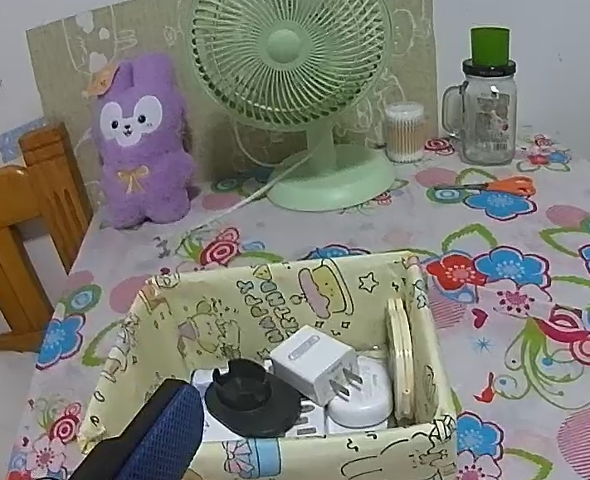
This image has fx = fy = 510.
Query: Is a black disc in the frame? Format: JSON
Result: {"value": true}
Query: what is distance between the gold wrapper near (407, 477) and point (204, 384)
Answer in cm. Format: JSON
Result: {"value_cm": null}
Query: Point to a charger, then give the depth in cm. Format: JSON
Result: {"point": [315, 362], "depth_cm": 32.6}
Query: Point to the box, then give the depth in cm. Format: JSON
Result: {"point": [274, 477], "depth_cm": 22.7}
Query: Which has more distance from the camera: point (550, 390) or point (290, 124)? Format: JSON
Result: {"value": "point (290, 124)"}
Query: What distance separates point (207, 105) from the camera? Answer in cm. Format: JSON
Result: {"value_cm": 71.5}
